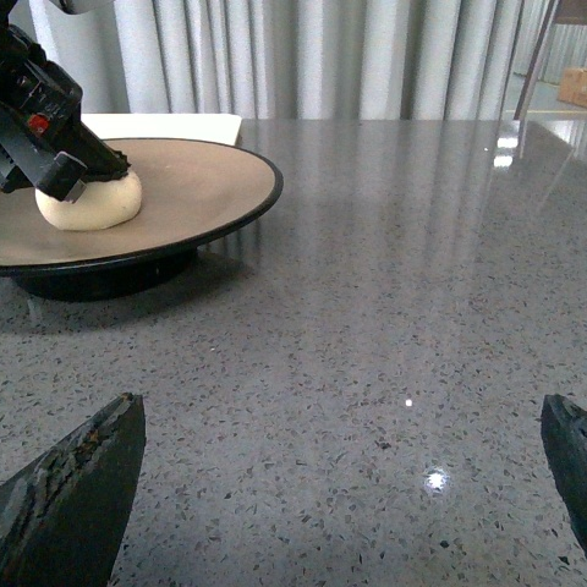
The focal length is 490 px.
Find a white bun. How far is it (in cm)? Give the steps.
Position in the image: (107, 204)
Edge pixels: (42, 215), (141, 194)
Apparent size = √((141 − 42)² + (215 − 194)²) = 101 px
True size ≈ 5.6 cm
Depth = focal length × true size ÷ apparent size = 490 × 5.6 ÷ 101 = 27.2 cm
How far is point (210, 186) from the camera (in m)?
0.33
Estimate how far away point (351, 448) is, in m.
0.18
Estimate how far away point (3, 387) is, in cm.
20.3
